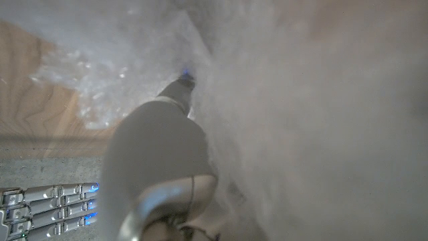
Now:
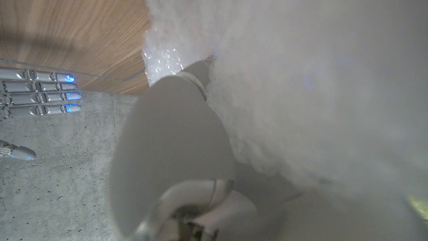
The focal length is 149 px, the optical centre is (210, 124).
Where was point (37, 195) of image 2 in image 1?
out of view
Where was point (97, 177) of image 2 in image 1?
out of view
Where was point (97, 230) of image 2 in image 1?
out of view
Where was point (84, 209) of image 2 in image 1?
out of view
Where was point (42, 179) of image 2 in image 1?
out of view
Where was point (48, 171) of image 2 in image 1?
out of view
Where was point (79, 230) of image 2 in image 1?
out of view
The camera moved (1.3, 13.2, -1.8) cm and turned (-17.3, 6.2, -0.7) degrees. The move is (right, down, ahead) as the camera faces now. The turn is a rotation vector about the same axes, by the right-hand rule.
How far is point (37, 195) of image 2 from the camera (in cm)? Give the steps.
In image 1: out of view, so can't triangulate
Estimated depth ≈ 53.6 cm
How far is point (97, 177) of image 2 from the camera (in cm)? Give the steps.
In image 1: out of view, so can't triangulate
Estimated depth ≈ 68.2 cm
